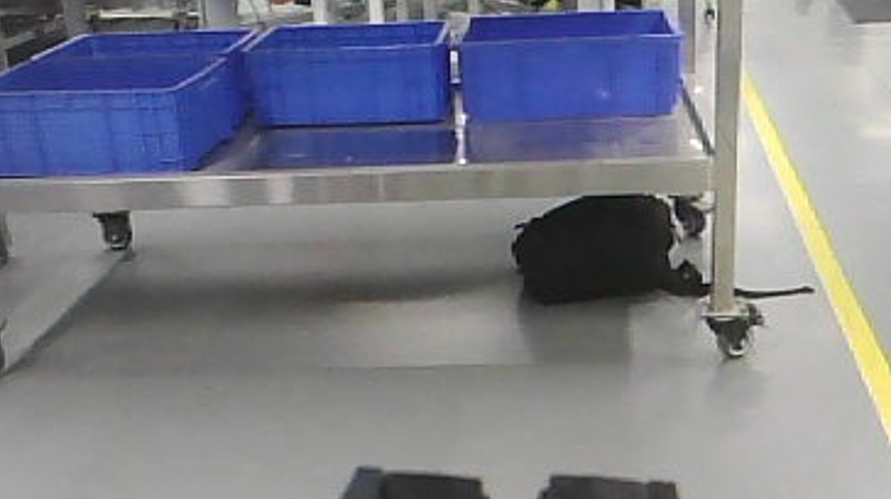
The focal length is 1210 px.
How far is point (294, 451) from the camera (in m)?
1.982
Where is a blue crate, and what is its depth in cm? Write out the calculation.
Pixel: (534, 64)
Edge pixels: (460, 69), (678, 61)
Size in the image = sqrt((678 - 460)^2 + (69 - 61)^2) = 218 px
True size ≈ 42.9 cm
Distance from the camera = focal length * true size / size in the image = 1210 * 42.9 / 218 = 238.1 cm
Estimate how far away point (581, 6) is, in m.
4.250
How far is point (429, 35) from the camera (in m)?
2.584
